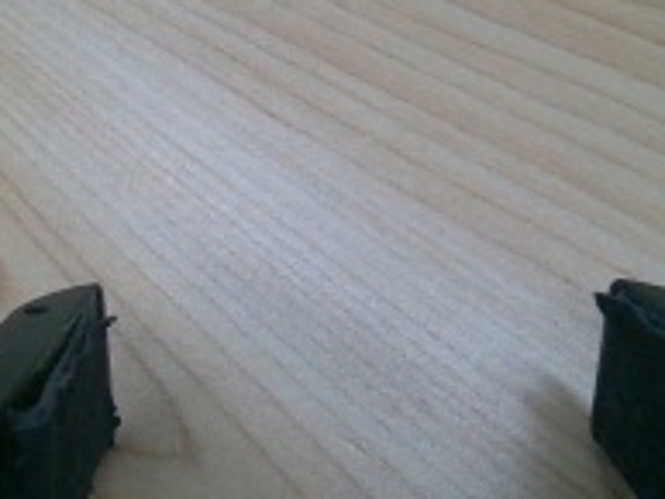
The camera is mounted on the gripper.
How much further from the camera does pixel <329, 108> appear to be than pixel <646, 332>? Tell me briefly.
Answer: Approximately 5.5 centimetres.
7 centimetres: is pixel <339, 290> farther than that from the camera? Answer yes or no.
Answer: yes
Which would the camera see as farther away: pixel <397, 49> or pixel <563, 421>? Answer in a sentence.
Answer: Pixel <397, 49> is the farther one.
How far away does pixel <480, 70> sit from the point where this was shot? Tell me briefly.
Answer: Close to 14.4 centimetres.
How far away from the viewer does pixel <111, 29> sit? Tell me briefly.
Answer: About 14.6 centimetres.
